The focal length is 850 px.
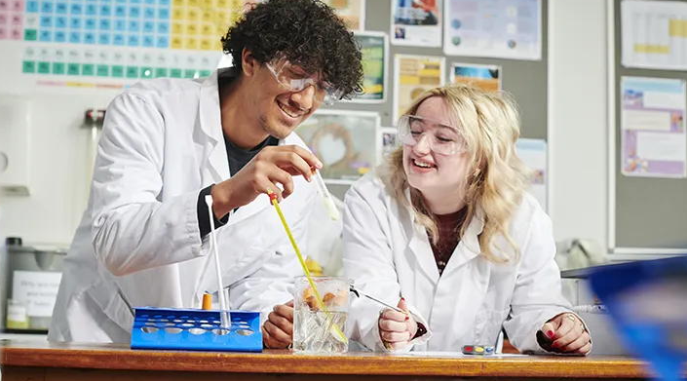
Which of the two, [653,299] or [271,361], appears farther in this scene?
[271,361]

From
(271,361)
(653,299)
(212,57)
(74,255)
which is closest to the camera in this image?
(653,299)

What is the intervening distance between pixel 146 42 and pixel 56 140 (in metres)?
0.54

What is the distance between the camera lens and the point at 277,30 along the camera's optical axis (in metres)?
1.95

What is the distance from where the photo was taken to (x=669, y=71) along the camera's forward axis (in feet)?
12.3

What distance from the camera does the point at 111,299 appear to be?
1.95 m

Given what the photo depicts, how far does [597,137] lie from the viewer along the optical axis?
367 centimetres

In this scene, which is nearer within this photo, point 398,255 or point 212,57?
point 398,255

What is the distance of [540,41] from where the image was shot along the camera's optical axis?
3.66 m

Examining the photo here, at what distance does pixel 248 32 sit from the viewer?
203cm

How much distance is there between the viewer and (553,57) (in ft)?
12.0

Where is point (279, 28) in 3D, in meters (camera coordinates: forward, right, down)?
(1.95, -0.15, -0.37)

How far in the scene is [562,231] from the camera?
11.8ft

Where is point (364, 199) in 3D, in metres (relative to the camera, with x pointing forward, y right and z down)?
(2.17, 0.06, 0.02)

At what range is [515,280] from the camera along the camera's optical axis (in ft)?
6.77

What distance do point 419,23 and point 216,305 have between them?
1887mm

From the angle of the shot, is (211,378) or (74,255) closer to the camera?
(211,378)

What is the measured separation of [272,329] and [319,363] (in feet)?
1.26

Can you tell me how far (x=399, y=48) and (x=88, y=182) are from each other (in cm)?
138

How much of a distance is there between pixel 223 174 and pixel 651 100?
7.80ft

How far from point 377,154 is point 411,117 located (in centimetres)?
136

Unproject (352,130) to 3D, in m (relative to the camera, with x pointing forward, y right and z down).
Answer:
(3.49, 0.04, -0.25)

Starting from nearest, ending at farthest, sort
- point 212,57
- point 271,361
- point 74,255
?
1. point 271,361
2. point 74,255
3. point 212,57
